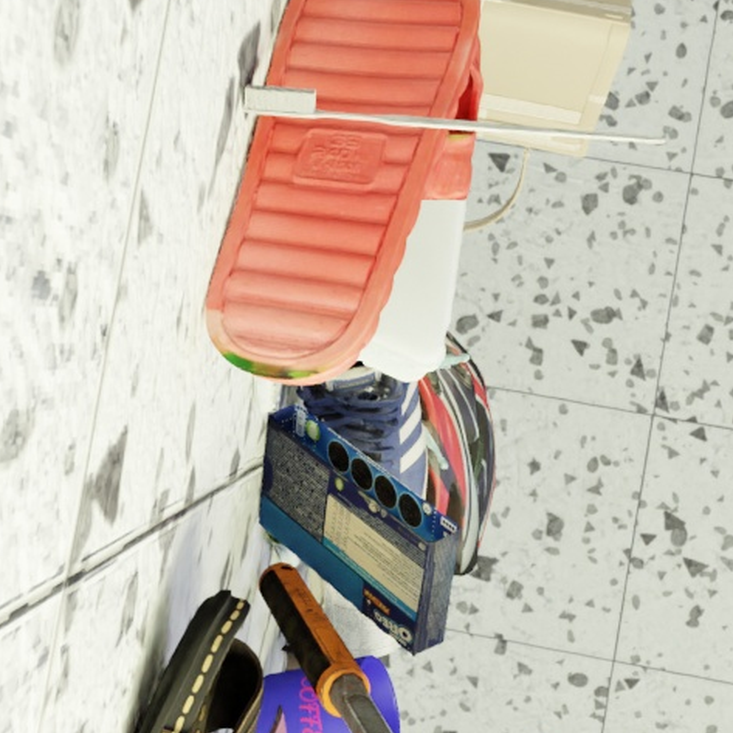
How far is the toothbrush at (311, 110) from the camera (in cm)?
60.9
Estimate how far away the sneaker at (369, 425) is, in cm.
95.8
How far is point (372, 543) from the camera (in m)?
0.819
